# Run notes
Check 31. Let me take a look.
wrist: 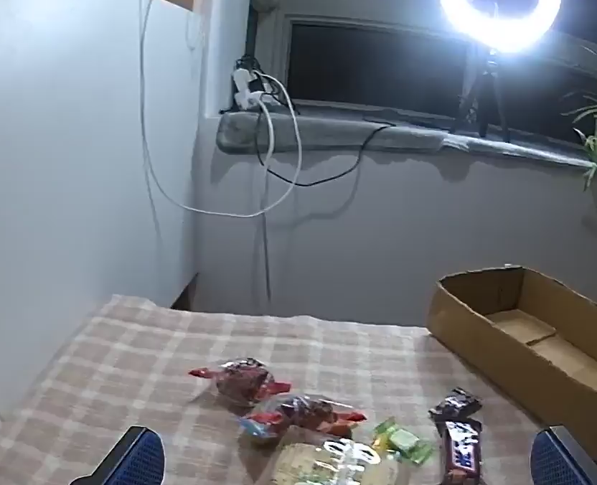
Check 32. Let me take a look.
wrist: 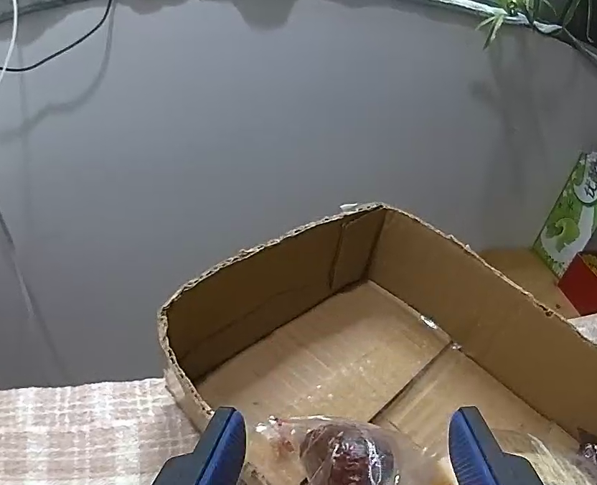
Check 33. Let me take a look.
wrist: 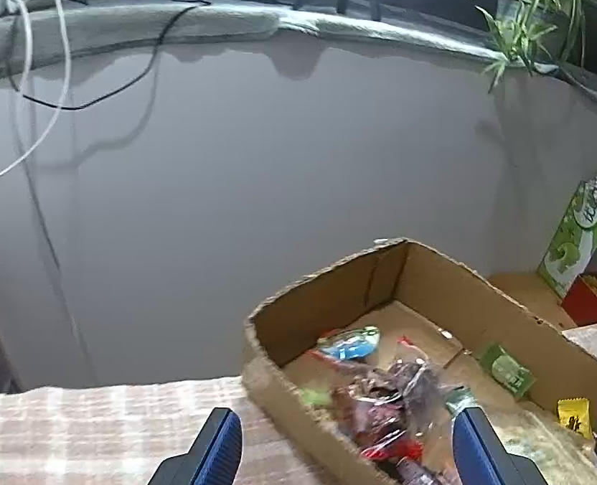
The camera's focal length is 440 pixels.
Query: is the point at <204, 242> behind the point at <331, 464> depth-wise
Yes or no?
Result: Yes
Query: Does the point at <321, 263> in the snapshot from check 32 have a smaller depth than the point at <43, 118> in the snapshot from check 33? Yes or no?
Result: Yes
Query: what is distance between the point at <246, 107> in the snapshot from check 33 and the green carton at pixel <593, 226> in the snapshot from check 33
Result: 681 millimeters
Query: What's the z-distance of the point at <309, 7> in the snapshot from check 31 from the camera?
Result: 1375 millimeters
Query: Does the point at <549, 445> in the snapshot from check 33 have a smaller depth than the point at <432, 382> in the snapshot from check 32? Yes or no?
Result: Yes
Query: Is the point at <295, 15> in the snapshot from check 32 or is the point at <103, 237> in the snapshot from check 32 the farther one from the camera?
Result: The point at <103, 237> in the snapshot from check 32
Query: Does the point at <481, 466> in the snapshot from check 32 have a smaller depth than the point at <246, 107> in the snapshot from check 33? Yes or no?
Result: Yes
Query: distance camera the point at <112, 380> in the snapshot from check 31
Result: 357 millimeters
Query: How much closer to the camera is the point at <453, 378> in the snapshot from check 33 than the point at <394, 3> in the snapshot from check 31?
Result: 1057 millimeters
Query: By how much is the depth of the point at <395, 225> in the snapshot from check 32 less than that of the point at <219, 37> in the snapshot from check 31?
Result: 554 millimeters
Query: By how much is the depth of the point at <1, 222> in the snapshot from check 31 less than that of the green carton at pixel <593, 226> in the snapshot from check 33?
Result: 424 millimeters
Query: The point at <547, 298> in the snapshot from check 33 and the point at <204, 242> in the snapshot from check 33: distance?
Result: 686 millimeters
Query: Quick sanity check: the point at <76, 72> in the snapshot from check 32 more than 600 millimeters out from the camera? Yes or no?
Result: No
